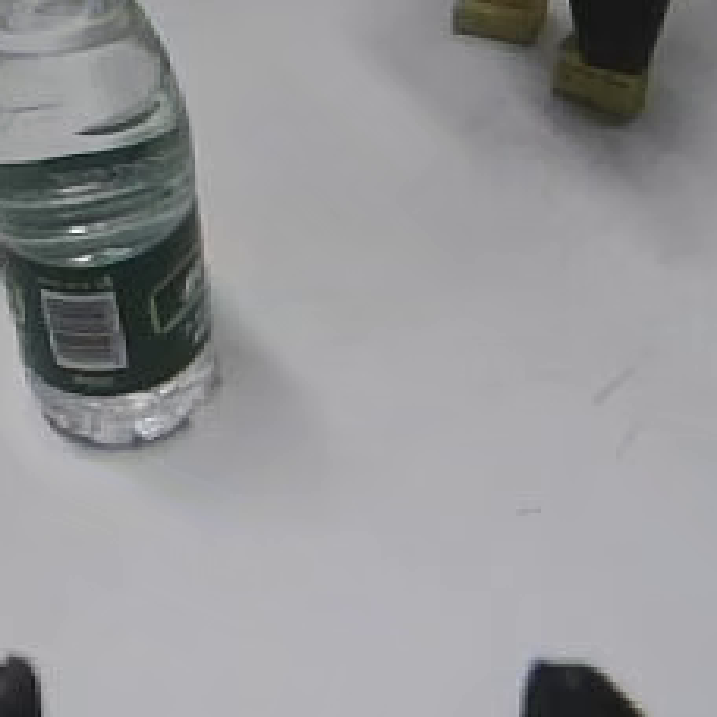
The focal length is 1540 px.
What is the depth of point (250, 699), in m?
0.404
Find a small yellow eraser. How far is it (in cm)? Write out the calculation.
Pixel: (495, 7)
Endpoints: (458, 2), (541, 19)
Span in pixels = √((541 − 458)² + (19 − 2)²) = 85 px
Actual span ≈ 3.2 cm
Distance = focal length × actual span / span in pixels = 1540 × 3.2 / 85 = 58.0 cm
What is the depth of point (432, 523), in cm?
43.7
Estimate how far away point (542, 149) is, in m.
0.542
